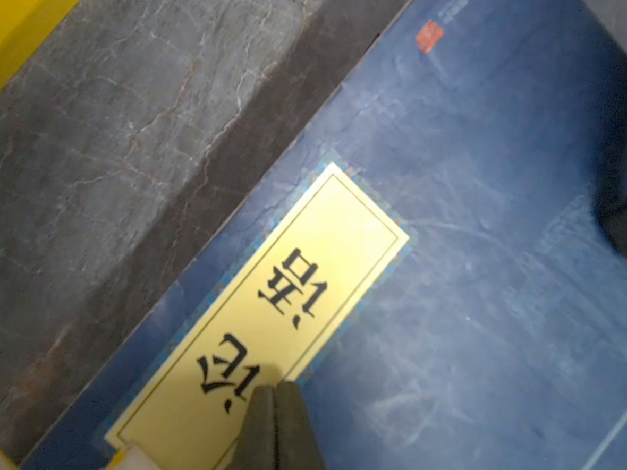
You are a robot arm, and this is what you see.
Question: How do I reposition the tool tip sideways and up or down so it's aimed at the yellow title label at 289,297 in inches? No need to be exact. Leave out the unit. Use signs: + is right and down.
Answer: +0, -1

